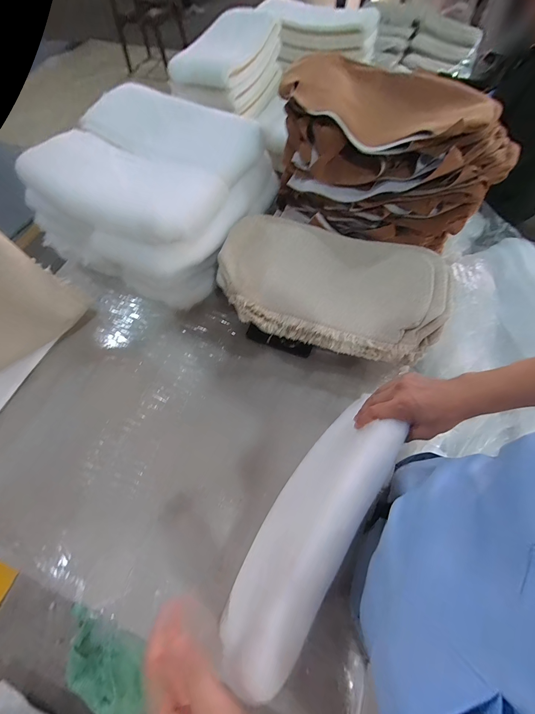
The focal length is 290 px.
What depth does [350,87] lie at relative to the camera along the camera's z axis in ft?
2.21

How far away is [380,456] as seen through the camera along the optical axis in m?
0.40

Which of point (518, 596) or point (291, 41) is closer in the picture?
point (518, 596)

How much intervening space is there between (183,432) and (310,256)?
48.8cm

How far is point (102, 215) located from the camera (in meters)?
0.58

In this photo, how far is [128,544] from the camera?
54.3 cm

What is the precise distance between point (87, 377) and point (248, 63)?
104.0 centimetres

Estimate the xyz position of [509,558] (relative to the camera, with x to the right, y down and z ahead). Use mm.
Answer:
(155, 129, 188)

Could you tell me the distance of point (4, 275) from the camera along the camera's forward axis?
1.673 feet

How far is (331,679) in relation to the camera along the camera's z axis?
0.46 meters

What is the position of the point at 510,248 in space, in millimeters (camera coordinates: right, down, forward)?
(861, -385, 1041)

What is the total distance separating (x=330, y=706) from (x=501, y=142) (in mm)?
1059

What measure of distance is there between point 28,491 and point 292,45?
5.073 feet

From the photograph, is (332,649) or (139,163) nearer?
(332,649)

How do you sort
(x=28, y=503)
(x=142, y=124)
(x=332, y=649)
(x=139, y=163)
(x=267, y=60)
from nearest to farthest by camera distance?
(x=332, y=649) → (x=28, y=503) → (x=139, y=163) → (x=142, y=124) → (x=267, y=60)

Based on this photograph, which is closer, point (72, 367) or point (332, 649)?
point (332, 649)

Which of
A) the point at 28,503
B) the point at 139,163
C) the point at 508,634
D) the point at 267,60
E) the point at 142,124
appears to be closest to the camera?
the point at 508,634

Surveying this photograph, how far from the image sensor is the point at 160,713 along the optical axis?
0.830 ft

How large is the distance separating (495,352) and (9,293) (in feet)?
3.73

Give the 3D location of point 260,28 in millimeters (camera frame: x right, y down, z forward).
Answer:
(-19, -926, 829)

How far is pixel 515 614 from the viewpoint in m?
0.16

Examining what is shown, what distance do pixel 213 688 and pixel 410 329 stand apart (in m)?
0.58

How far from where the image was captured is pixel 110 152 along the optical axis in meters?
0.68
